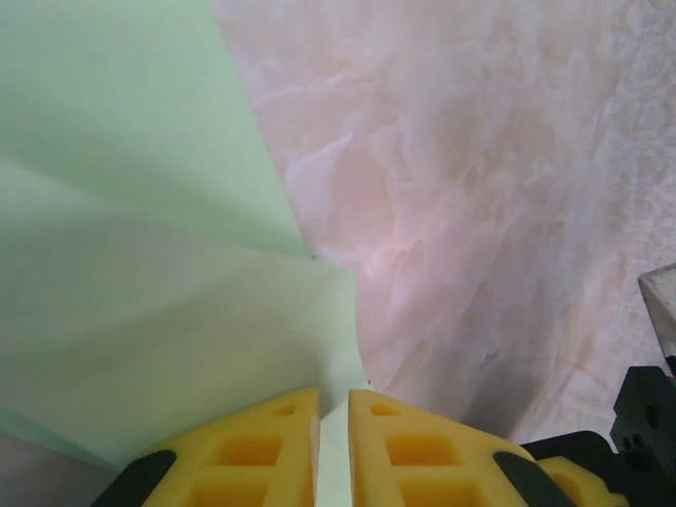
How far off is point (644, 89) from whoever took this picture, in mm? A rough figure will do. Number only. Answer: 249
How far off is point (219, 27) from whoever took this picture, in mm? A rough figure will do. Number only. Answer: 71
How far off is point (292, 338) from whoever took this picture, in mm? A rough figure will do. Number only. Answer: 87
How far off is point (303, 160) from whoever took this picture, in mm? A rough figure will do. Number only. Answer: 86
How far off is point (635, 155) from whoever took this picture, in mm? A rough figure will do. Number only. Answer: 254
